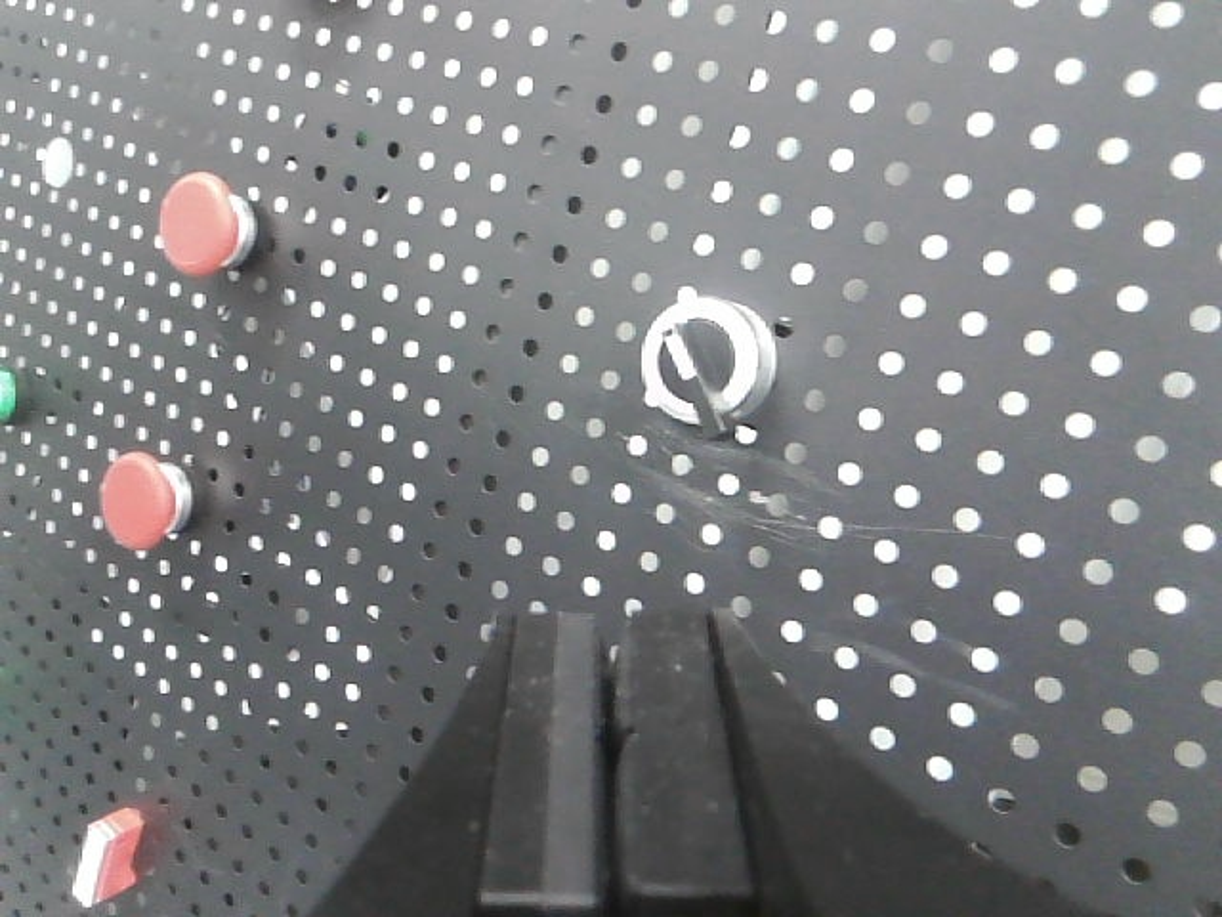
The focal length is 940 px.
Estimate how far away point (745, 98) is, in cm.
28.3
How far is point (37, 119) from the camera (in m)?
0.45
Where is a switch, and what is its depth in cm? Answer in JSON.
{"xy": [146, 491], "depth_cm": 38.6}
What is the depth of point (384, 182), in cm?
34.8
